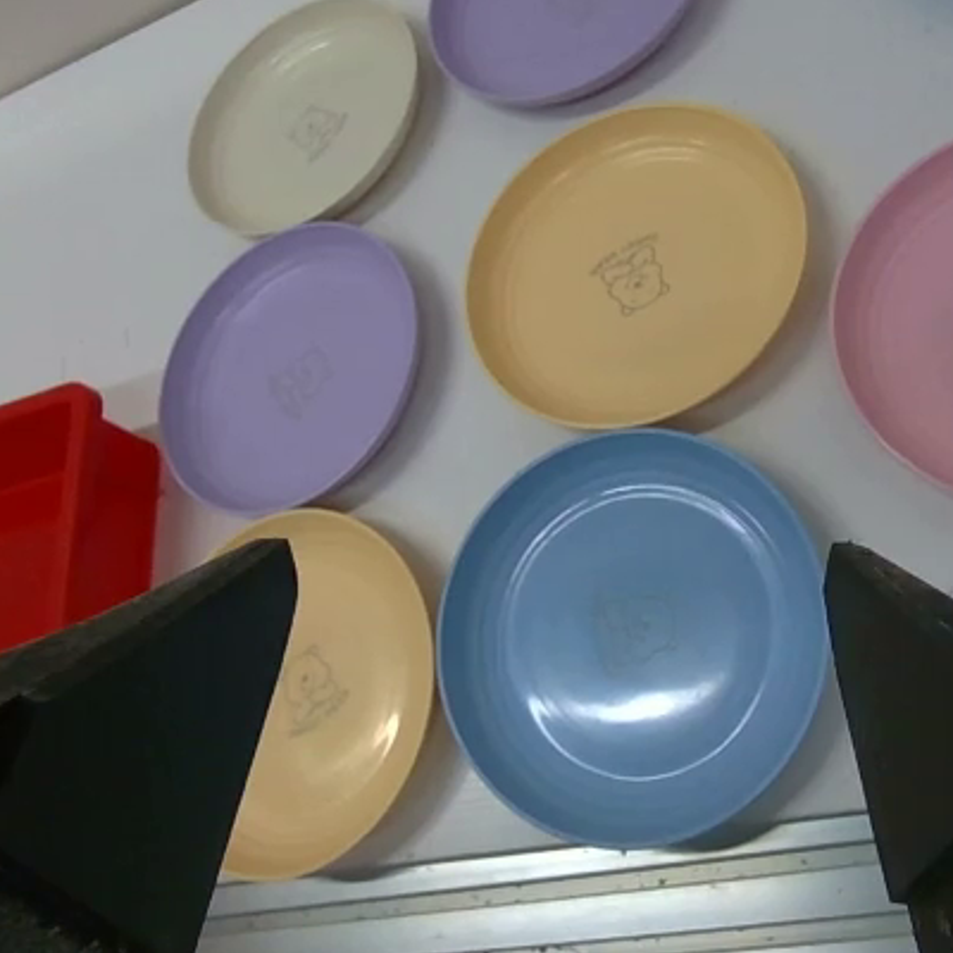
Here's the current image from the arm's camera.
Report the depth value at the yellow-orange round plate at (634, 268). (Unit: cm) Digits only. 53.5
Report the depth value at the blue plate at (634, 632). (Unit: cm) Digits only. 46.8
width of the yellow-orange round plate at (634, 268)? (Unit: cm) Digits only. 19.9
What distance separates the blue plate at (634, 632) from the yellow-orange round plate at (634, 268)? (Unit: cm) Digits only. 20.6
